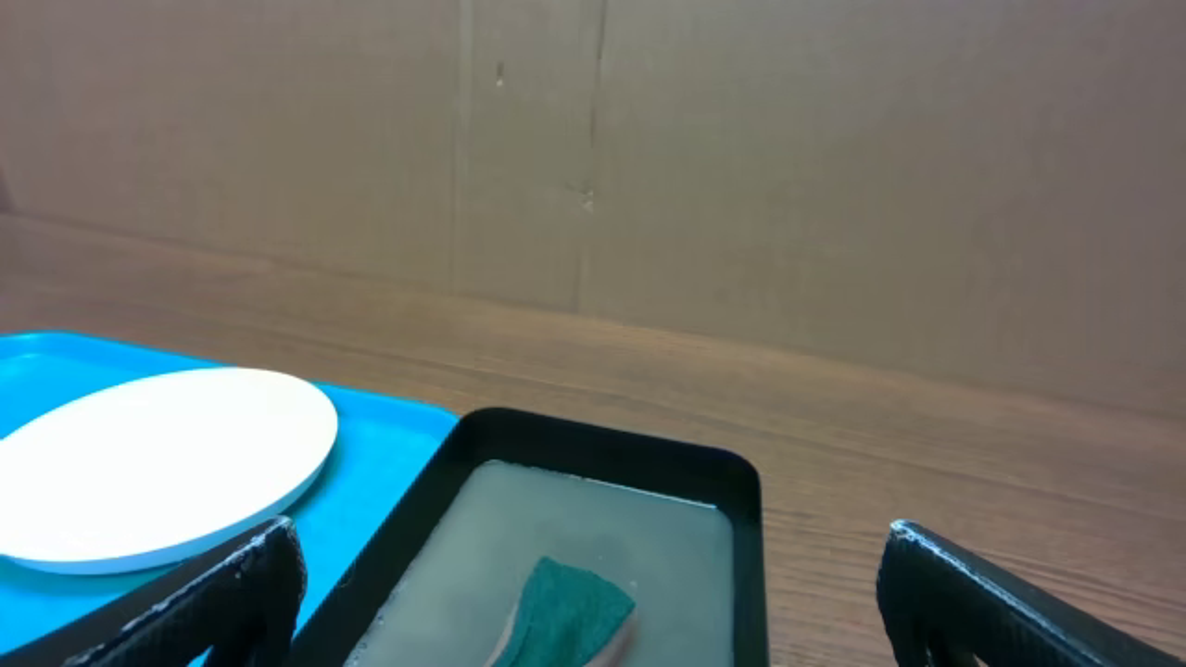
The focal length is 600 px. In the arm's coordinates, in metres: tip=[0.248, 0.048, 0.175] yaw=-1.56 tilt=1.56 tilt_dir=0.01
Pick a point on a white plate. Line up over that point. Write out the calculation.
White plate: at (145, 471)
Spot straight below the gripper: below the image
Gap right in the image ≈ -0.255 m
Gap up in the image ≈ 0.218 m
Image right, in the arm's axes = (cos(yaw), sin(yaw)) = (cos(-1.56), sin(-1.56)) = (0.011, -1.000)
Image up, in the arm's axes = (-sin(yaw), cos(yaw)) = (1.000, 0.011)
Move = gap right × image right + gap up × image up = -0.255 × (0.011, -1.000) + 0.218 × (1.000, 0.011) = (0.215, 0.257) m
Target = tip + move = (0.248, 0.048) + (0.215, 0.257) = (0.463, 0.305) m
Distance to move = √(0.215² + 0.257²) = 0.335 m
Lined up to begin with (within 0.02 m)? 0.335 ≥ 0.02, so no
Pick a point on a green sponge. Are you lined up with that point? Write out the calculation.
Green sponge: at (569, 627)
Spot straight below the gripper: below the image
Gap right in the image ≈ 0.006 m
Gap up in the image ≈ 0.127 m
Image right, in the arm's axes = (cos(yaw), sin(yaw)) = (cos(-1.56), sin(-1.56)) = (0.011, -1.000)
Image up, in the arm's axes = (-sin(yaw), cos(yaw)) = (1.000, 0.011)
Move = gap right × image right + gap up × image up = 0.006 × (0.011, -1.000) + 0.127 × (1.000, 0.011) = (0.127, -0.005) m
Target = tip + move = (0.248, 0.048) + (0.127, -0.005) = (0.375, 0.043) m
Distance to move = √(0.127² + (-0.005)²) = 0.127 m
Lined up (within 0.02 m)? 0.127 ≥ 0.02, so no
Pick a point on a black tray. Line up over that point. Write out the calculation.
Black tray: at (673, 469)
Spot straight below the gripper: below the image
Gap right in the image ≈ 0.068 m
Gap up in the image ≈ 0.236 m
Image right, in the arm's axes = (cos(yaw), sin(yaw)) = (cos(-1.56), sin(-1.56)) = (0.011, -1.000)
Image up, in the arm's axes = (-sin(yaw), cos(yaw)) = (1.000, 0.011)
Move = gap right × image right + gap up × image up = 0.068 × (0.011, -1.000) + 0.236 × (1.000, 0.011) = (0.237, -0.065) m
Target = tip + move = (0.248, 0.048) + (0.237, -0.065) = (0.485, -0.017) m
Distance to move = √(0.237² + (-0.065)²) = 0.246 m
Lined up to begin with (within 0.02 m)? 0.246 ≥ 0.02, so no
